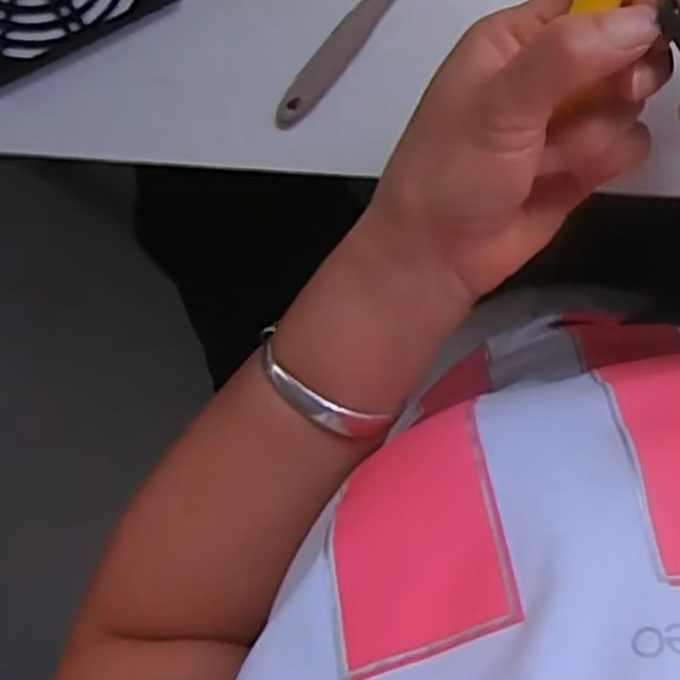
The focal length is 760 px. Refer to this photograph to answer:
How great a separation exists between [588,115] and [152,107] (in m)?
0.20

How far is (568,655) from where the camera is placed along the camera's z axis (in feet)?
0.66

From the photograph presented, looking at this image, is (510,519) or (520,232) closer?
(510,519)

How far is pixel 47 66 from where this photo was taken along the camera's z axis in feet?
1.12

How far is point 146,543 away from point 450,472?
14.0 centimetres

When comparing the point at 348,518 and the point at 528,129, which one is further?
the point at 348,518

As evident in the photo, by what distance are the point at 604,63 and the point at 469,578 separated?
15.9 cm

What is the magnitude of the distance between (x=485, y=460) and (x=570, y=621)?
0.199 ft

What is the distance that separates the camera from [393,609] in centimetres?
23.2

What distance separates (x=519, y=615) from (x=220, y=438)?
0.477 feet

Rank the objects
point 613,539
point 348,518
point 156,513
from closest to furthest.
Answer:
point 613,539 < point 348,518 < point 156,513

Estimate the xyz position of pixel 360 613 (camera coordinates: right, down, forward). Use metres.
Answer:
(0.009, 0.079, 0.234)

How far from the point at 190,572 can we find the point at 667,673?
0.19 m

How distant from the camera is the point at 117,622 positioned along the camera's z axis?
1.106 feet

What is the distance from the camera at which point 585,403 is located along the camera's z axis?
268 millimetres

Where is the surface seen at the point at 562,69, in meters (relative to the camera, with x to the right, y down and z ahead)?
(0.066, -0.080, 0.209)

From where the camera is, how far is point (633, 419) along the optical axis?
0.25 m

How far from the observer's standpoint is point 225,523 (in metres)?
0.32

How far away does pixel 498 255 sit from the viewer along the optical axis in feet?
0.87

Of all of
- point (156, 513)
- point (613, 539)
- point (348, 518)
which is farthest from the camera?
point (156, 513)

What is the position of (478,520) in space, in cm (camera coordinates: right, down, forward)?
(4.5, 5.6, 23.9)

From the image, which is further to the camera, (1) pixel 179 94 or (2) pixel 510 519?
(1) pixel 179 94

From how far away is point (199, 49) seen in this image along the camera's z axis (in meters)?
0.34
